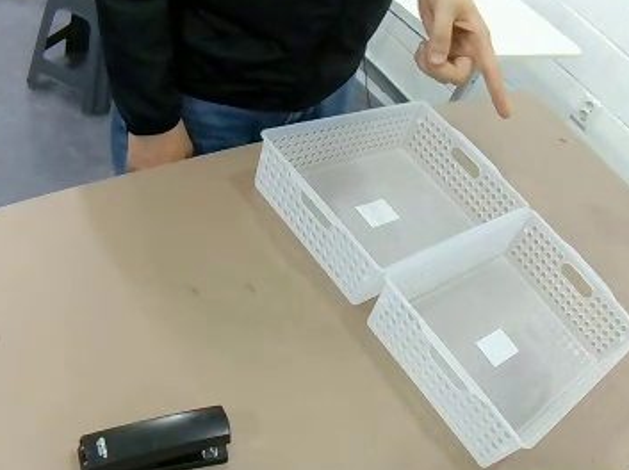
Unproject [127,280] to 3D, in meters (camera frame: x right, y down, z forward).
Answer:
(-0.176, 0.040, 0.587)

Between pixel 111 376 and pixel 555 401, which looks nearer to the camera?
pixel 111 376

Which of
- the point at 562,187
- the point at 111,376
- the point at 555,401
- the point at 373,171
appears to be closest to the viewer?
the point at 111,376

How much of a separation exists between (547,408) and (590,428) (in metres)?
0.090

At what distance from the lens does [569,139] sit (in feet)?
3.800

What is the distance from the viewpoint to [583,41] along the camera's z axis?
193.4 cm

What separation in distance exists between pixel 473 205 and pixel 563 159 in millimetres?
359

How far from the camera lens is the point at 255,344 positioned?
59.2cm

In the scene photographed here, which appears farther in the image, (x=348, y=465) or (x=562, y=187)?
(x=562, y=187)

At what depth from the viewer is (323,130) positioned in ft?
2.476

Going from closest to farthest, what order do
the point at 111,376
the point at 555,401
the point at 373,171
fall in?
the point at 111,376, the point at 555,401, the point at 373,171

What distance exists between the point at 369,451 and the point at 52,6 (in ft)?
5.993

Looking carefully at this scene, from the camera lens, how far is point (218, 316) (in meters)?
0.599

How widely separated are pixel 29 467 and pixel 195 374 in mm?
167

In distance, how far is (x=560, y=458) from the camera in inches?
24.91

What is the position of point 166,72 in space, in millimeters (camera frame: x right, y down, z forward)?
(-162, -184, 688)

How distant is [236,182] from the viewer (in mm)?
729

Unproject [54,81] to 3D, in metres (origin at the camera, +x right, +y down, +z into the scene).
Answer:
(-0.911, -0.567, 2.122)

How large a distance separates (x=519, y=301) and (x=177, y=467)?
19.07 inches

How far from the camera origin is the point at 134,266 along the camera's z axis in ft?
1.975

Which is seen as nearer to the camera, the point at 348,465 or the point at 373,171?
the point at 348,465

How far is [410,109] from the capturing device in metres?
0.850

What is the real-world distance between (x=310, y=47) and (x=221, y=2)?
0.419ft
